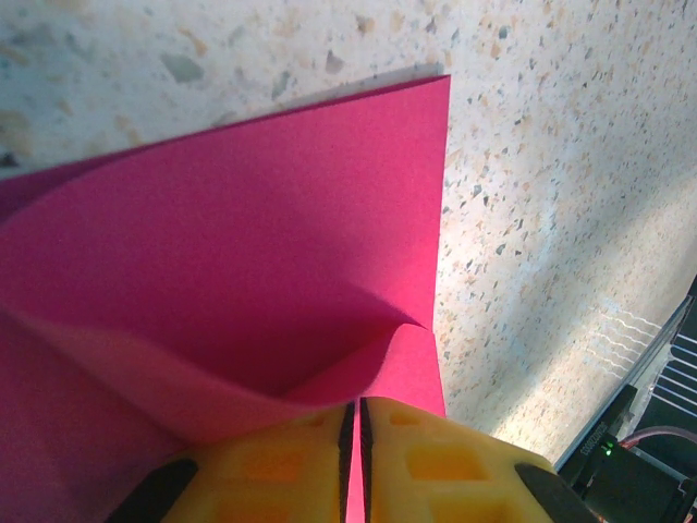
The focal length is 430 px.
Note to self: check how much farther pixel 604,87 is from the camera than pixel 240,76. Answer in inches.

Estimated 2.8 inches.

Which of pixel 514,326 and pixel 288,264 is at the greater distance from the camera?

The farther one is pixel 514,326.

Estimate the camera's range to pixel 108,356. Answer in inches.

Somewhere near 2.1 inches.

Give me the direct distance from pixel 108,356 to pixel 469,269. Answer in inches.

Best guess: 3.3 inches.

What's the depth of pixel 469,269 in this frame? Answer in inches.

It's roughly 4.3 inches from the lens.

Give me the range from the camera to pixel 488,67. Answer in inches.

Approximately 3.3 inches.

